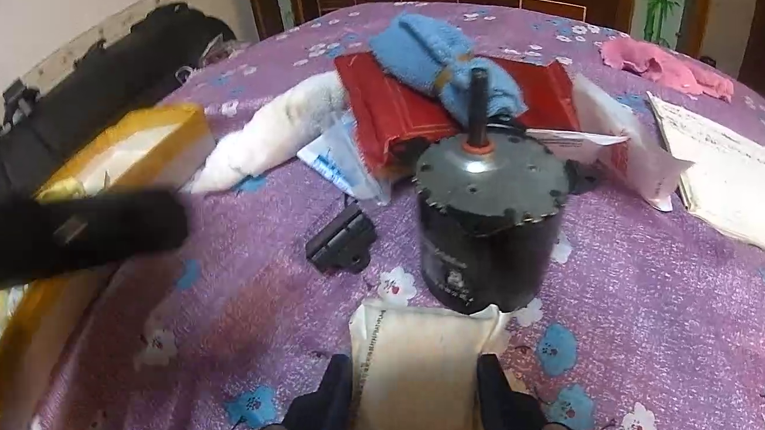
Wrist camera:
Input: If I push the yellow-rimmed box @ (141, 128) from its right side, will it move away from the centre or toward the centre of the photo? Return JSON.
Output: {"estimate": "away from the centre"}
Input: Looking at a transparency of this image from its reverse side, is the yellow-rimmed box @ (141, 128) to the right or left? Return JSON.
Output: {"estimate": "right"}
Input: Would the NumPy slice img[:, :img.shape[1] // 2] include the part of the pink cloth @ (662, 65)? Return JSON.
Output: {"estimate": "no"}
